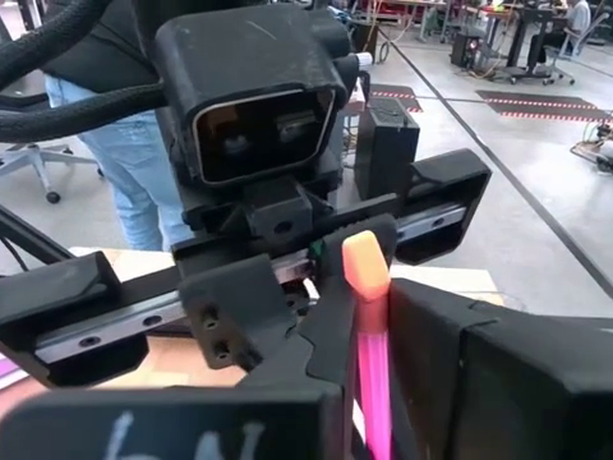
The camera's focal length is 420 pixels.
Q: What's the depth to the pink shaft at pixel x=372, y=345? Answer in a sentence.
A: The distance between the camera and the pink shaft at pixel x=372, y=345 comes out to 105 mm.
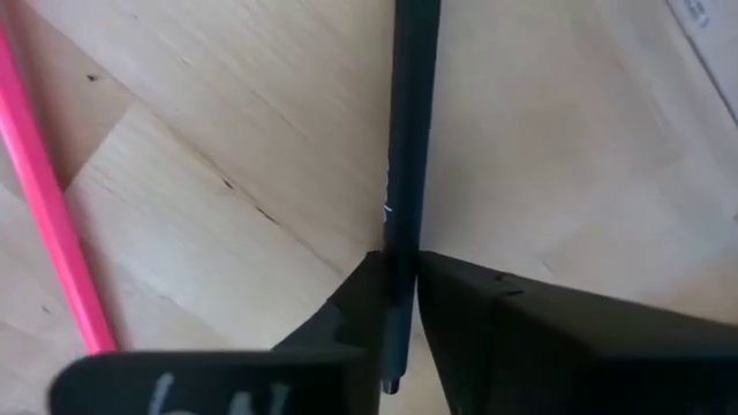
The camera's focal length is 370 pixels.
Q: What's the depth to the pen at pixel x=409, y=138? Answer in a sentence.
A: The distance between the camera and the pen at pixel x=409, y=138 comes out to 92 mm.
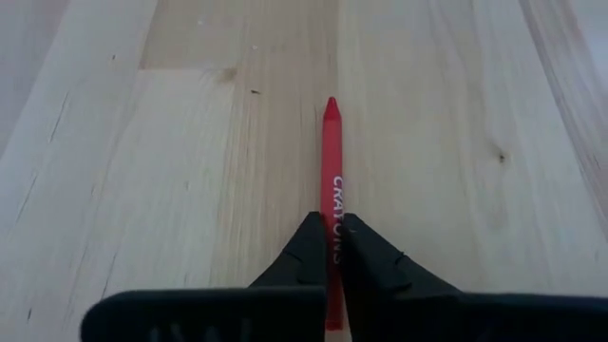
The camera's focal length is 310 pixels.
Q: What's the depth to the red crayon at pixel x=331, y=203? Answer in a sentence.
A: The distance between the camera and the red crayon at pixel x=331, y=203 comes out to 101 mm.
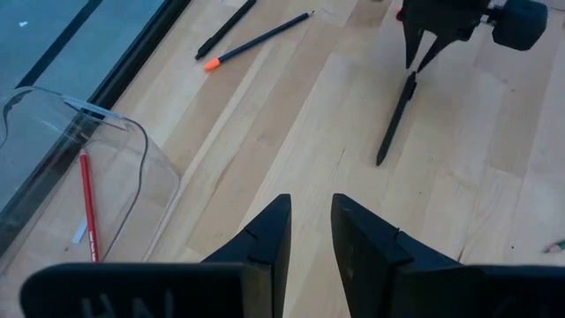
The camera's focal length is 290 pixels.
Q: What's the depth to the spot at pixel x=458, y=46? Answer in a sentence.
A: The distance between the camera and the spot at pixel x=458, y=46 comes out to 405 mm.
